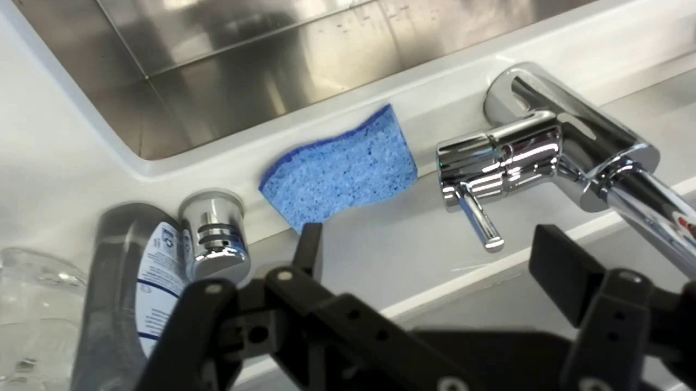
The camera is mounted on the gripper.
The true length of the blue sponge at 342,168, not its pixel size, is four inches.
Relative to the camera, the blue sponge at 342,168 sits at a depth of eleven inches.
